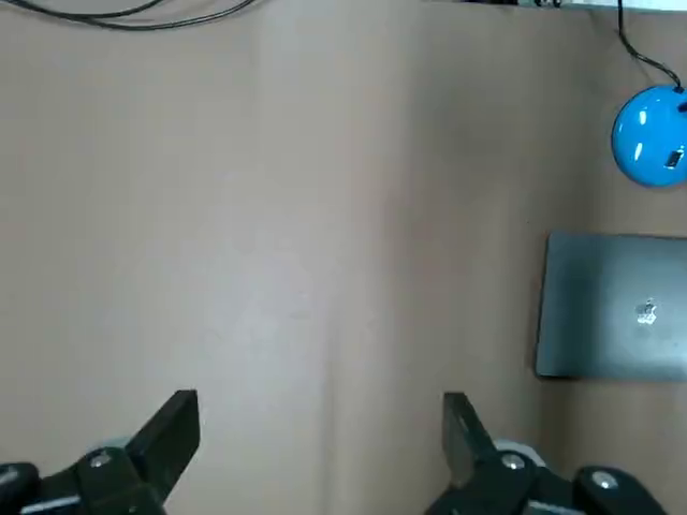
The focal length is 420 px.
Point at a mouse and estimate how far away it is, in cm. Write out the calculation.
Location: (649, 128)
Edges: (649, 88), (649, 186)
Size in pixels = 186 - 88 = 98 px
Real size: about 13.5 cm
Depth = focal length * real size / size in pixels = 420 * 13.5 / 98 = 57.9 cm
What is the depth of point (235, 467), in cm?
62.8
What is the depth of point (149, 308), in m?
0.606
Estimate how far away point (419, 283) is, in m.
0.609
